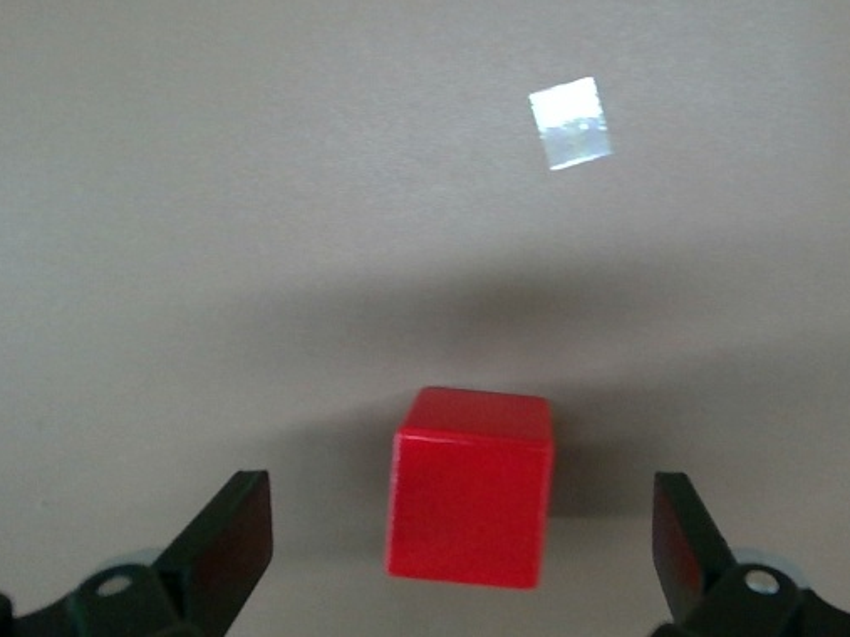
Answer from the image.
- The red block at (471, 461) width in millimetres? Digits only.
= 49
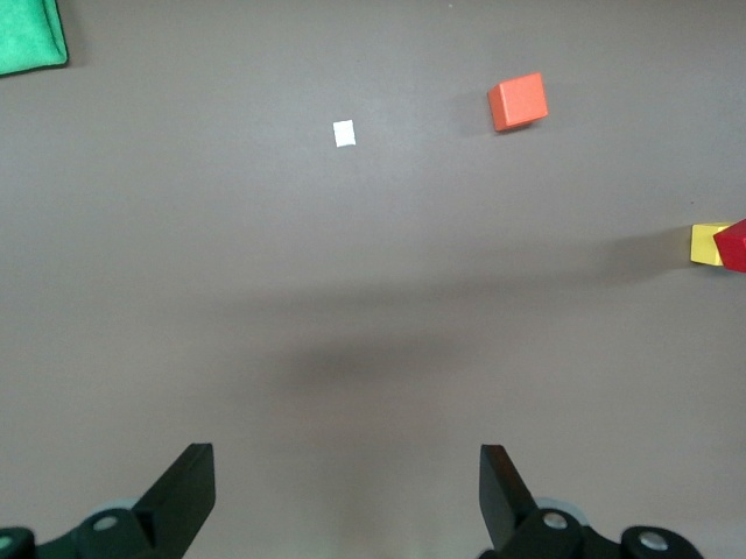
- The orange cube at (516, 99) width in millimetres? Digits only.
= 61
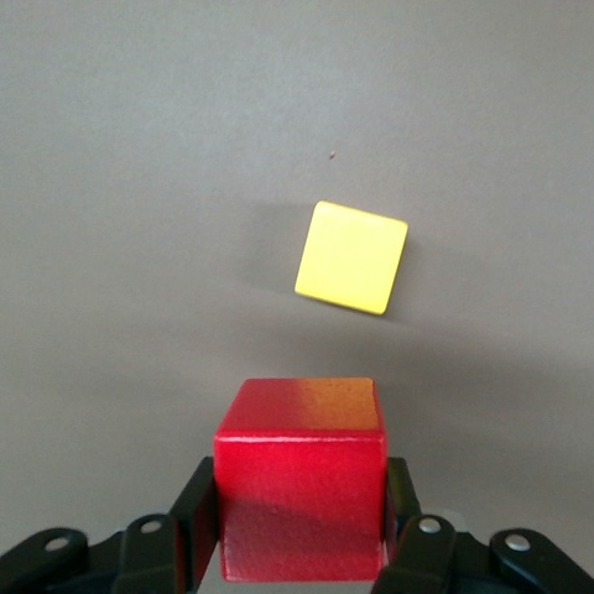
- The yellow cube at (355, 246) width in millimetres? Digits only.
= 50
